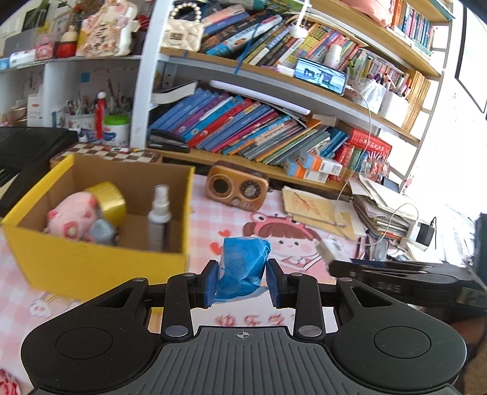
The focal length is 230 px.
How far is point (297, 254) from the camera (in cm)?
44.9
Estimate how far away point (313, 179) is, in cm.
72.1
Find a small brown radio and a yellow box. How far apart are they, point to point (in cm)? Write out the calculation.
Small brown radio: pixel (232, 184), depth: about 50.1 cm
Yellow box: pixel (82, 270), depth: about 19.8 cm
Gap in the image plane: about 19.7 cm
Depth gap = 50.1 - 19.8 = 30.3 cm
Straight-line distance = sqrt(gap in the image plane^2 + depth gap^2) = sqrt(19.7^2 + 30.3^2) = 36.1 cm
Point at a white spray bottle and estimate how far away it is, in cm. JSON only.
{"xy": [159, 215], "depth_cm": 30.8}
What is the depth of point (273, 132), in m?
0.683
